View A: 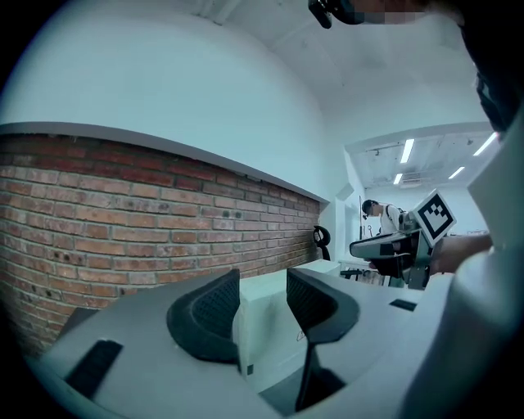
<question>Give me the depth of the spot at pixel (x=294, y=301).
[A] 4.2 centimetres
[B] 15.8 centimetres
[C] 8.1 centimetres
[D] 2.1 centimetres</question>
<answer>C</answer>
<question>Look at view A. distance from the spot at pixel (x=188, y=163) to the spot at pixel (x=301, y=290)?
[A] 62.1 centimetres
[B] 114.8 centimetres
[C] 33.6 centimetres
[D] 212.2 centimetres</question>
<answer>A</answer>
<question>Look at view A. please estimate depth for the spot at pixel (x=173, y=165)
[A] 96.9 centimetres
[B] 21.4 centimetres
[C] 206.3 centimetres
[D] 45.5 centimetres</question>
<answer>D</answer>
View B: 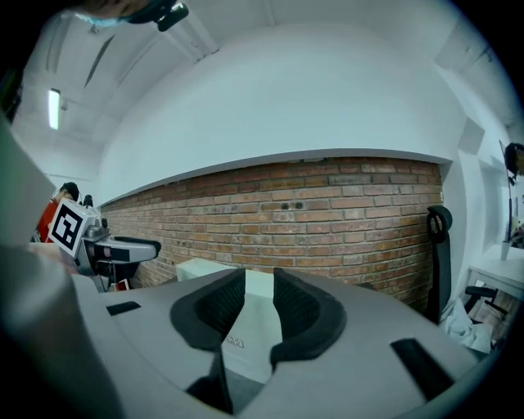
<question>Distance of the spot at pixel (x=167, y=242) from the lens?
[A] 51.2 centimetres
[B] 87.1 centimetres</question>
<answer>B</answer>
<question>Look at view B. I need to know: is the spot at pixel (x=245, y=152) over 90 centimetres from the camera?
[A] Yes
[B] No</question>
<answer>B</answer>
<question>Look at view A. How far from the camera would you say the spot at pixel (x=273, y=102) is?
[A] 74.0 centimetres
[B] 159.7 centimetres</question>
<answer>A</answer>
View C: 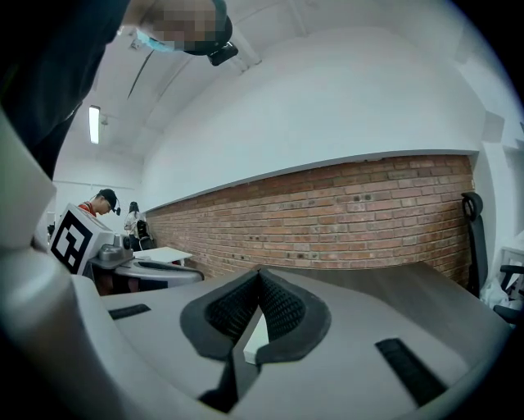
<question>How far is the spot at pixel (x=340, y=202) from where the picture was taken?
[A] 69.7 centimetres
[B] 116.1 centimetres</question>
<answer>A</answer>
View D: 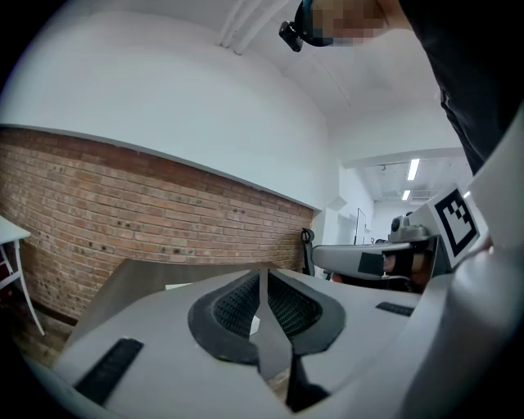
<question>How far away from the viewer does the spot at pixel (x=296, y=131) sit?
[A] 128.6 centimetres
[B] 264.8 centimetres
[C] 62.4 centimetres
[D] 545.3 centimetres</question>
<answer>A</answer>
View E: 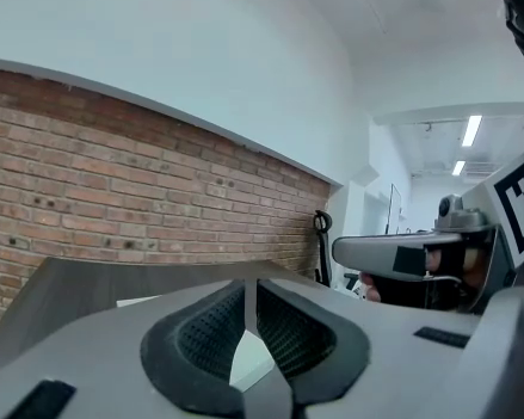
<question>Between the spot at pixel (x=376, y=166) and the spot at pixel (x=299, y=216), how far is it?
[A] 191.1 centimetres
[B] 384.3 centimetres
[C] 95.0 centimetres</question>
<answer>C</answer>
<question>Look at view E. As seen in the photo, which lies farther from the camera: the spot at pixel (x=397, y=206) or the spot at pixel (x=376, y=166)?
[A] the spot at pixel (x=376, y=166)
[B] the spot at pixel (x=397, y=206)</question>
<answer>B</answer>
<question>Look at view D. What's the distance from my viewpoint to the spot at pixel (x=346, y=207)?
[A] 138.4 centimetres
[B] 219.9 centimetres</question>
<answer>B</answer>
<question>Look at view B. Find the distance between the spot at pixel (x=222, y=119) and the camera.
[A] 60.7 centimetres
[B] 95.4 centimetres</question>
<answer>A</answer>
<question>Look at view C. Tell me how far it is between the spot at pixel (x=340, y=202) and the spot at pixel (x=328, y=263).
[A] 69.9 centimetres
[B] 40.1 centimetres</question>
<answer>B</answer>
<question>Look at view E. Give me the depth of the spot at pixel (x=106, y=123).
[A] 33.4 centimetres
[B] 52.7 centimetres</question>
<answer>B</answer>
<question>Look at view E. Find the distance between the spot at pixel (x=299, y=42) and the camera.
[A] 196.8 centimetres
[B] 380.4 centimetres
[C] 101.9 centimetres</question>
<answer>C</answer>
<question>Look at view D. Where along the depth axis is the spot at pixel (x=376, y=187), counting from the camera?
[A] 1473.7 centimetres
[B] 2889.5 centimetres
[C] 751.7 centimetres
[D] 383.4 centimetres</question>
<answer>D</answer>
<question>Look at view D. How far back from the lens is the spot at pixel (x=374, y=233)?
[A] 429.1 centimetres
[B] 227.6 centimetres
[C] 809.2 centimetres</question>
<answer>A</answer>
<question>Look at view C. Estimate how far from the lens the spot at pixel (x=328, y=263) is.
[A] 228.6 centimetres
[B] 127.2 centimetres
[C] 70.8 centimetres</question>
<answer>C</answer>
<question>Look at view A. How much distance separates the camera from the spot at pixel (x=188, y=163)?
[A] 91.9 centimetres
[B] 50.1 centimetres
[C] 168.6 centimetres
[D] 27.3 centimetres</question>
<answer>B</answer>
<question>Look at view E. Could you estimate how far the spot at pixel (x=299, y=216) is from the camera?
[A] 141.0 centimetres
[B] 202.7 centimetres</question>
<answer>A</answer>
